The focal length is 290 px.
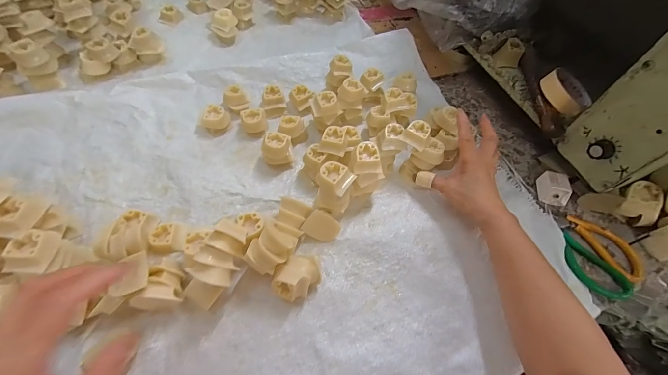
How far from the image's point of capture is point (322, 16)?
69.6cm

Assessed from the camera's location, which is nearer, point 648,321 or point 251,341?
point 251,341

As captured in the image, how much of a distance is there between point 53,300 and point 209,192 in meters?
0.247

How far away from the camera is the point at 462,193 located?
0.376 m

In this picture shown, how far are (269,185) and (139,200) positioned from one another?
179mm

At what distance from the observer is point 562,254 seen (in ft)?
1.283

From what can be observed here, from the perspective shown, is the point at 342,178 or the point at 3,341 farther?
the point at 342,178

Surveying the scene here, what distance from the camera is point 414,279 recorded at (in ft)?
1.236

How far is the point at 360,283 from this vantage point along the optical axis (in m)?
0.370

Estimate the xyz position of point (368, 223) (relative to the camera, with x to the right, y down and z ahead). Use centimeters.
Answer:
(4.8, 5.0, 41.2)

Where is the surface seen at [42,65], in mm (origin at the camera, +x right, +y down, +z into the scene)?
(-465, -195, 466)

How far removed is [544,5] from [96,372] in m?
0.938

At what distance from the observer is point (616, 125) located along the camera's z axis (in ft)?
1.248

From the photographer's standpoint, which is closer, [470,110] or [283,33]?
[470,110]

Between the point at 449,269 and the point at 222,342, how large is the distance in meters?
0.290

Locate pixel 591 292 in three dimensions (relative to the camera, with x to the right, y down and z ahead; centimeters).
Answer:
(33.9, 13.9, 38.4)

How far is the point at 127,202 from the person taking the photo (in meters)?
0.404

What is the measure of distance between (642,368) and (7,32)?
5.366 ft

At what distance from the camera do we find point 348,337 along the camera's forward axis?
33.7cm

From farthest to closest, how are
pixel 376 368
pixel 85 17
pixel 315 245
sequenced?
1. pixel 85 17
2. pixel 315 245
3. pixel 376 368

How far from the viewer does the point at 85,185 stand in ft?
1.351

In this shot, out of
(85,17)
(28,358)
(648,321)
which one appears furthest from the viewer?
(648,321)

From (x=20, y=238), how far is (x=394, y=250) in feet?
1.341
